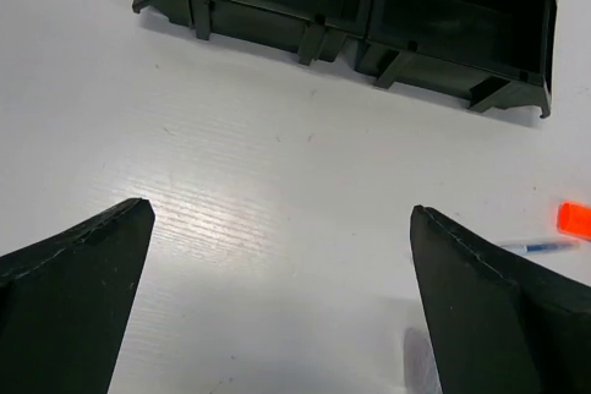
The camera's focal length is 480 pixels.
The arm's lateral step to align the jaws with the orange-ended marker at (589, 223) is 0.256 m right.
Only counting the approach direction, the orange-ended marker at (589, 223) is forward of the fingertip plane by 0.138 m.
